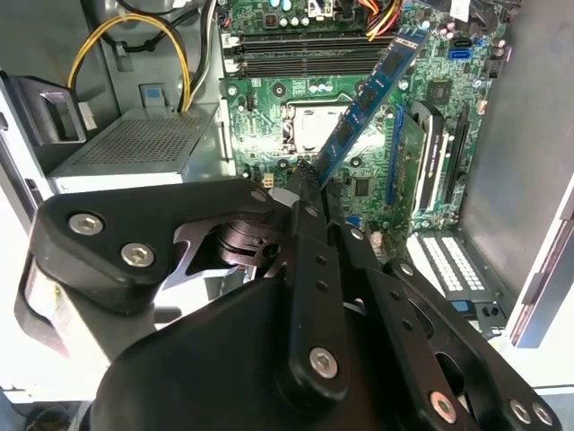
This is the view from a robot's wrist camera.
So how far away from us is the point at (x=552, y=313) in this picture in inches?
Answer:
10
Depth reading at the point at (x=255, y=356) in inches?
Answer:
3
I'm trying to figure out if the point at (x=162, y=309) or the point at (x=372, y=362) is closer to the camera. Which?
Answer:
point at (x=372, y=362)
